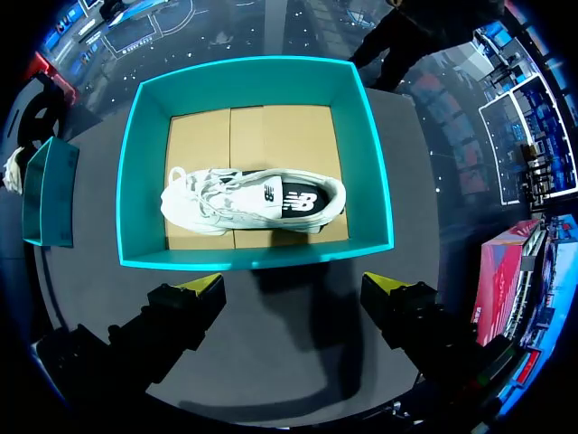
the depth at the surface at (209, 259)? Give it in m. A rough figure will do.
Estimated at 0.22 m.
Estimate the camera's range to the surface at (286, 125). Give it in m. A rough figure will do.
Estimated at 0.36 m.
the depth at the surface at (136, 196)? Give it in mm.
It's about 228 mm away.
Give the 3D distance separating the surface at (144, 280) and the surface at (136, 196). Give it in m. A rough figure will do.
Just about 0.20 m.
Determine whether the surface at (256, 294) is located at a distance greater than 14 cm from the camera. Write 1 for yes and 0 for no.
1
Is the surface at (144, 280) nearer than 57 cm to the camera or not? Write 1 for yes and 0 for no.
1
